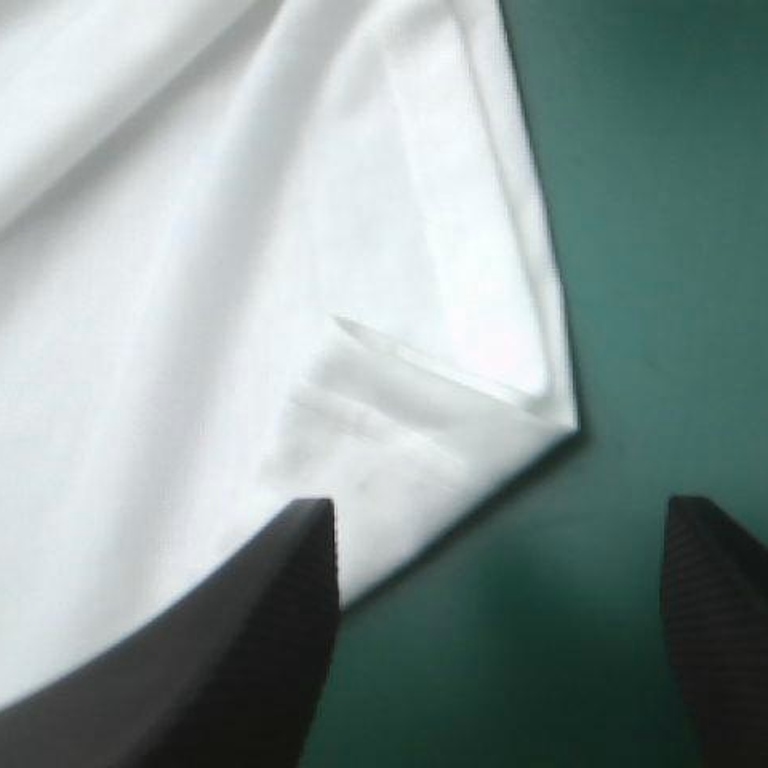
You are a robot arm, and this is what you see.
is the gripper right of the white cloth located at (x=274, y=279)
yes
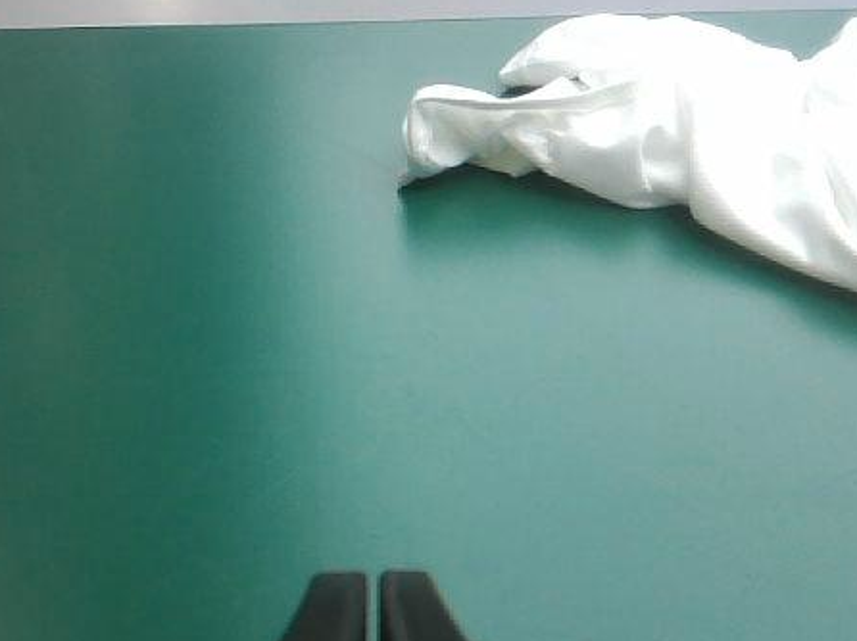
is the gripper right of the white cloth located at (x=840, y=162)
no
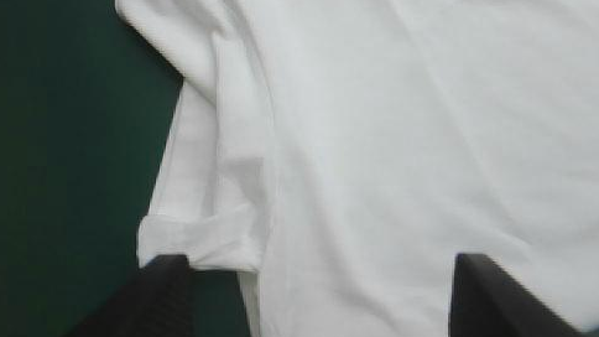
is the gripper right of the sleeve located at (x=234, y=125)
yes
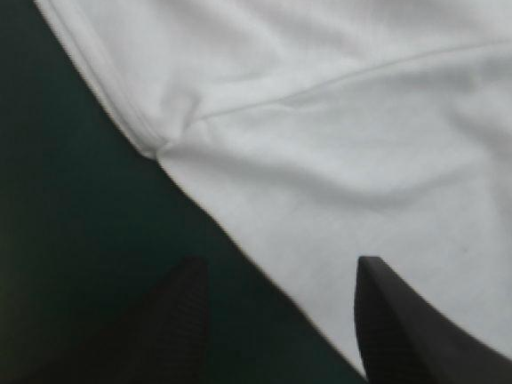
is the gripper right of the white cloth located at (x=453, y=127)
no
